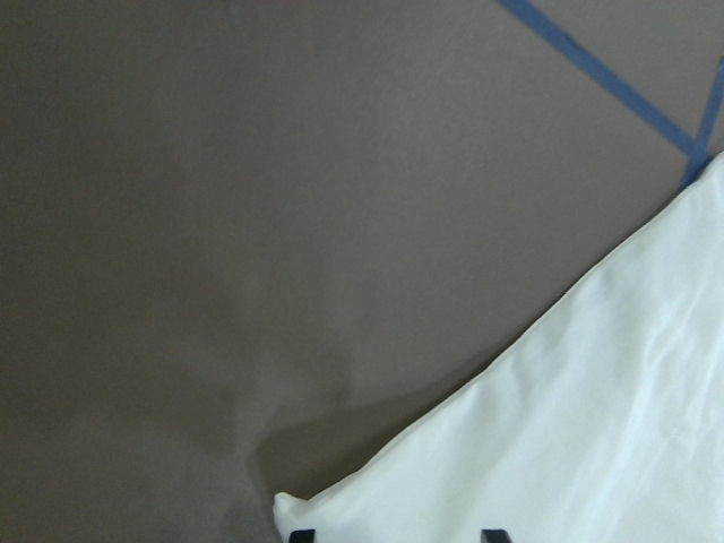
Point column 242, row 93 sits 6.7 in from the camera.
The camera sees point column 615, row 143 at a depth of 9.0 in.
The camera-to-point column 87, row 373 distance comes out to 6.4 in.
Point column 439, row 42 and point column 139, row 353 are 5.9 in apart.
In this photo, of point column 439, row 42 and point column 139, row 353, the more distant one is point column 439, row 42.
